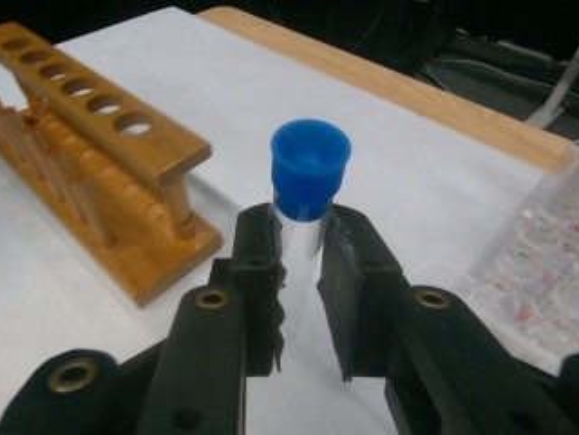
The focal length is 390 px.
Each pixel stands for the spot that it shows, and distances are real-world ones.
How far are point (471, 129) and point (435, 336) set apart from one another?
397mm

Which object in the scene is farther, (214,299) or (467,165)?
(467,165)

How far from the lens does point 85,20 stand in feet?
3.007

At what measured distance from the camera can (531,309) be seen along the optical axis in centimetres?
16.6

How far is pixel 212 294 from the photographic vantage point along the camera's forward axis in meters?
0.070

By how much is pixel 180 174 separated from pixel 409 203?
18.0cm

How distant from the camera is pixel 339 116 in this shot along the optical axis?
379mm

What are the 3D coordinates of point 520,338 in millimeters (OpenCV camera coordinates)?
(88, 46, 156)

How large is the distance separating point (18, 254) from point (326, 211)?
0.257 metres

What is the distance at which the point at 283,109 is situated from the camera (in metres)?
0.384

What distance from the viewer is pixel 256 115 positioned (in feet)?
1.232

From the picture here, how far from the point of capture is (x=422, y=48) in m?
1.572

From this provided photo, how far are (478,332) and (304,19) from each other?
160.6 cm

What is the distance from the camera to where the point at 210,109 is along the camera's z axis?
14.92 inches

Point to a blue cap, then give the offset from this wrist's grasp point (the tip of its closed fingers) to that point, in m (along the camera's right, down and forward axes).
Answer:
[310, 171], offset (0.003, -0.014, -0.045)

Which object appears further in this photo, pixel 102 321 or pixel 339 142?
pixel 102 321

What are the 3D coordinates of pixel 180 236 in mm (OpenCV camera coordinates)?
(-70, 12, 245)

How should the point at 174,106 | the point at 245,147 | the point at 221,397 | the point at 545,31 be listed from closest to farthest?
the point at 221,397 → the point at 245,147 → the point at 174,106 → the point at 545,31
